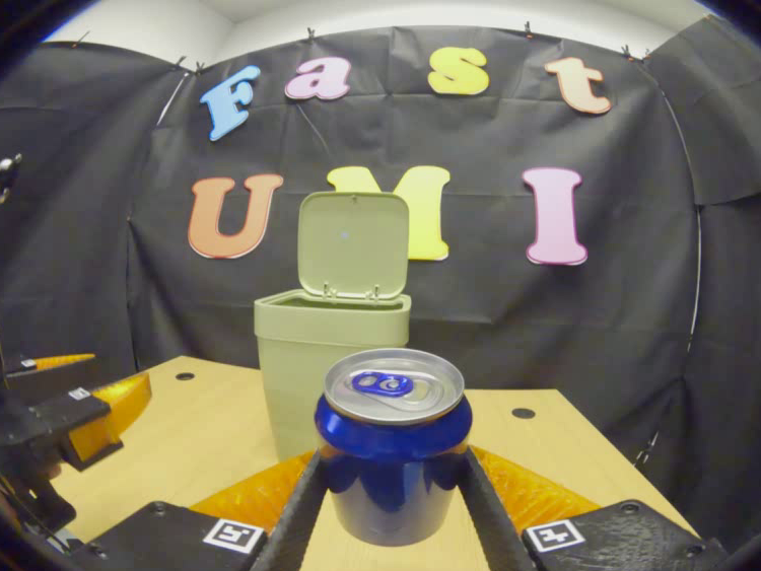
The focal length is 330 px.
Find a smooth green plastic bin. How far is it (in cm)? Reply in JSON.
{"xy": [333, 318], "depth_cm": 36.7}
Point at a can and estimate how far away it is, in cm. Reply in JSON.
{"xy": [391, 418], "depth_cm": 9.9}
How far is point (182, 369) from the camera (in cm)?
81.1
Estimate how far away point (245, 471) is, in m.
0.41
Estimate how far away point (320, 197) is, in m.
0.52
